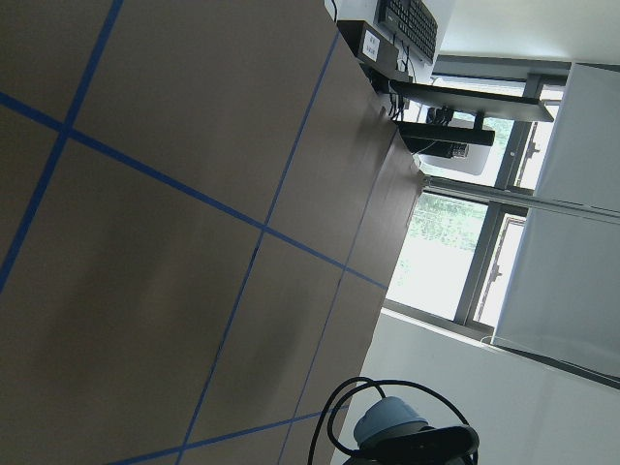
Input: Straight-line distance, point [562, 352] to point [59, 179]?
[A] 2.45 m [B] 4.76 m
Output: [A]
Input: Straight-line distance, point [460, 301] to point [194, 144]?
[A] 2.41 m [B] 5.38 m [C] 3.60 m [D] 8.03 m
Output: [A]
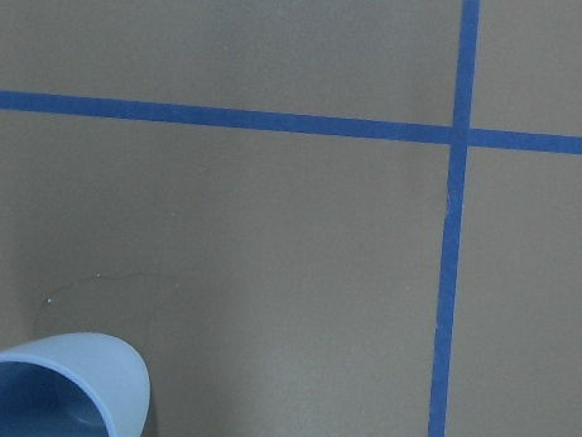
Input: Straight-line distance, point [562, 374] to point [540, 416], in metres?
Output: 0.03 m
Input: Straight-line distance, point [389, 193] to point [562, 371]?
[A] 0.08 m [B] 0.15 m
Output: [B]
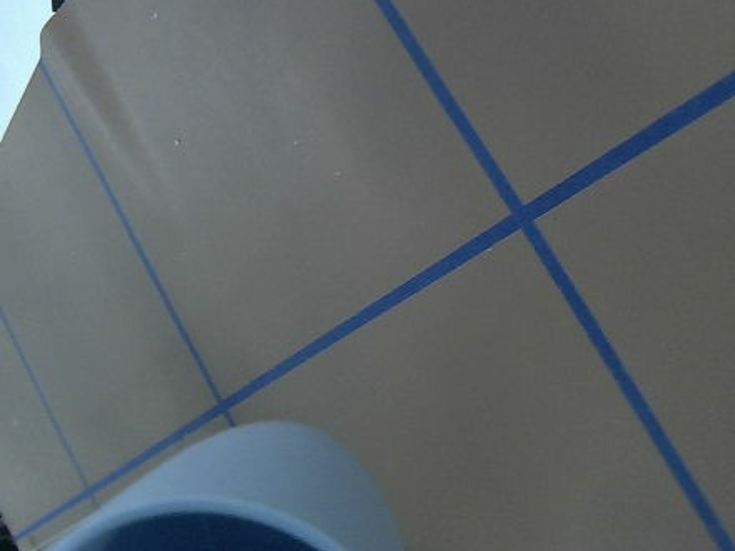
Input: Straight-line distance, point [341, 54] to point [426, 117]?
[A] 0.08 m [B] 0.05 m
Output: [A]
Input: Straight-line distance, point [359, 17] to point [146, 84]?
[A] 0.26 m [B] 0.10 m [C] 0.16 m
Output: [A]
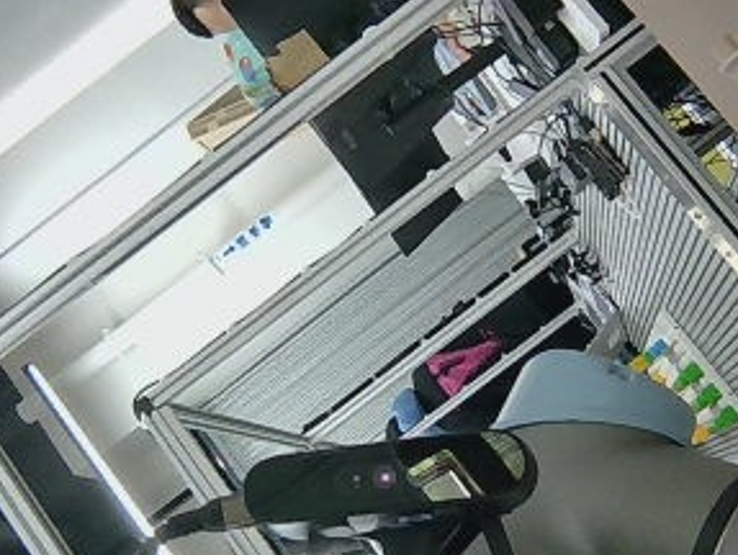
Input: Straight-line distance, point [536, 512] to point [281, 129]?
[A] 1.00 m [B] 0.51 m
Output: [A]
Input: Straight-line distance, point [114, 250] to point [631, 242]?
[A] 1.43 m [B] 0.87 m [C] 2.35 m [D] 0.53 m
Output: [A]
